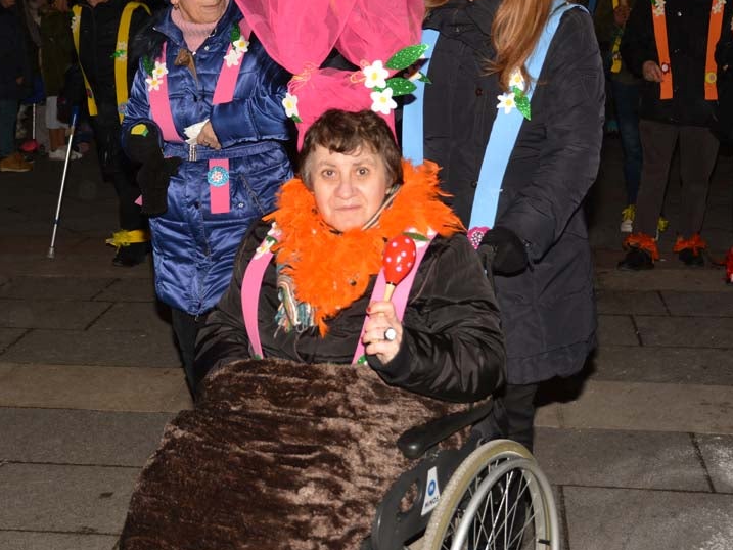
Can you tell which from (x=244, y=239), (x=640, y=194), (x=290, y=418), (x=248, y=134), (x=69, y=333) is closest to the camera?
(x=290, y=418)

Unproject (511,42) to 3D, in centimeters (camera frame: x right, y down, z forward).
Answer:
(39, -62, 324)

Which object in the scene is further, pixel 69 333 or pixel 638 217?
pixel 638 217

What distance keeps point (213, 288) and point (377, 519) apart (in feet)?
5.50

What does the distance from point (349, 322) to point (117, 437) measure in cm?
214

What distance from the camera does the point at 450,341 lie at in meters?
2.83

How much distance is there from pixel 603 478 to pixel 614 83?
4077 millimetres

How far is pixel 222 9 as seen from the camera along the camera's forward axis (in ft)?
13.4

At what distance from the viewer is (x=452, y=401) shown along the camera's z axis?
285 cm

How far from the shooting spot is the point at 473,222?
3.35 meters

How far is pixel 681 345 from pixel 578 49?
2.93 metres

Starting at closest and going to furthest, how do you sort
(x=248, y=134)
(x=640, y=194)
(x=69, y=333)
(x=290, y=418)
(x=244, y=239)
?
(x=290, y=418) → (x=244, y=239) → (x=248, y=134) → (x=69, y=333) → (x=640, y=194)

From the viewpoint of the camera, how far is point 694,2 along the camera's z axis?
6.84 m

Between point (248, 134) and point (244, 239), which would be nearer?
point (244, 239)

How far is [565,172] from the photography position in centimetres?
325

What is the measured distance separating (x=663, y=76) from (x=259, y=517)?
201 inches

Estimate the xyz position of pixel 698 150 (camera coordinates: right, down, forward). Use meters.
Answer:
(1.91, -0.72, 7.08)

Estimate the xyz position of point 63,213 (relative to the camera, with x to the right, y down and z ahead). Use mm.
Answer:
(-2335, -476, 9192)

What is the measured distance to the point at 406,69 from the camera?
317 centimetres

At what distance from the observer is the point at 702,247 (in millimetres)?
7331

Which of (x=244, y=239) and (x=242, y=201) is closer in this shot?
(x=244, y=239)

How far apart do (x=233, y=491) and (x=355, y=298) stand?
61 centimetres

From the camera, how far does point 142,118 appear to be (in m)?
4.14
